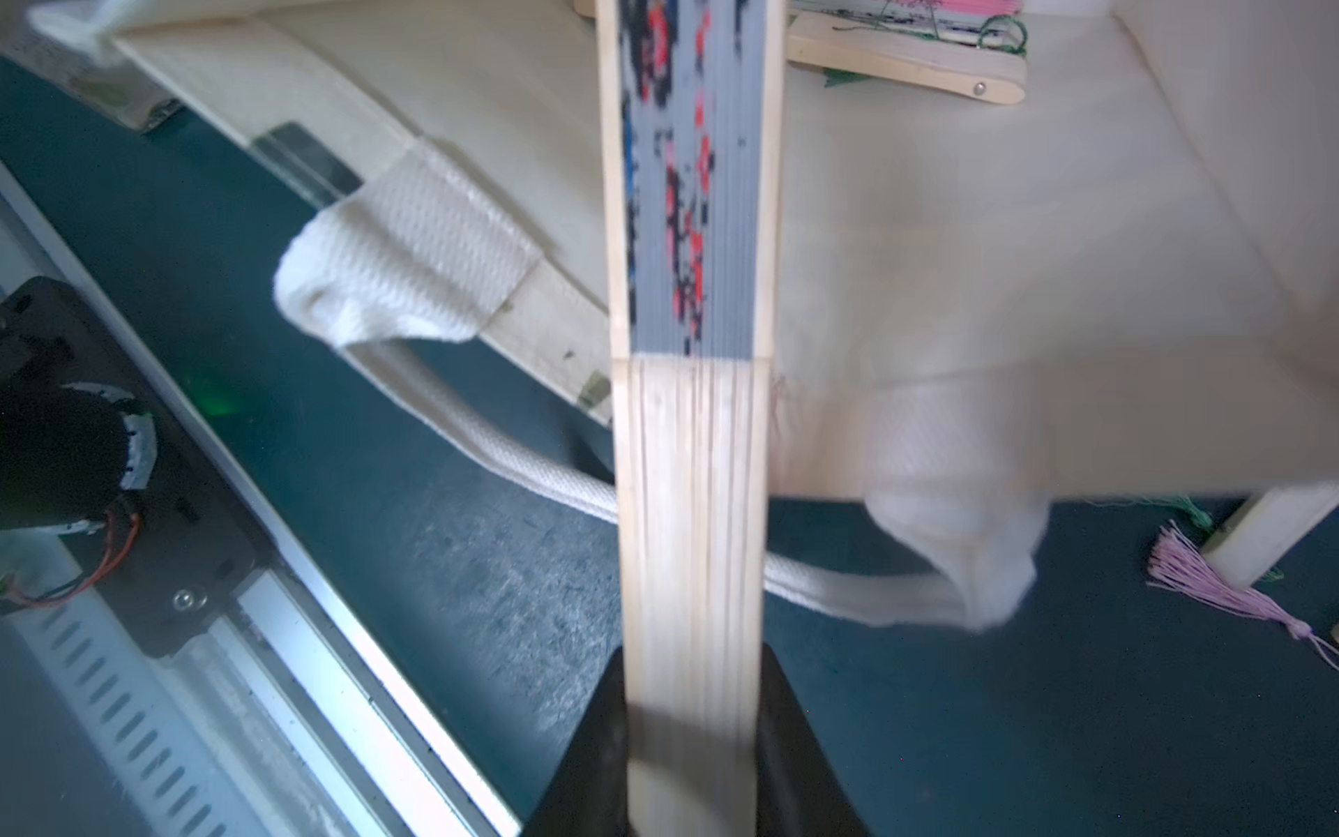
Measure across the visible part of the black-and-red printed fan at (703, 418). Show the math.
True size ≈ 2.1 cm
Edge pixels: (614, 418), (768, 418)
Apparent size = 768 − 614 = 154 px
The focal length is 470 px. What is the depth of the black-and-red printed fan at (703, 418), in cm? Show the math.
Distance = focal length × true size ÷ apparent size = 470 × 2.1 ÷ 154 = 6.4 cm
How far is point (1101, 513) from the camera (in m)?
0.244
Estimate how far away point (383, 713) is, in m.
0.239
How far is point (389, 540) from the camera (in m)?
0.250
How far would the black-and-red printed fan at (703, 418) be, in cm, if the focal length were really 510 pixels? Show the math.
Distance = focal length × true size ÷ apparent size = 510 × 2.1 ÷ 154 = 7.0 cm
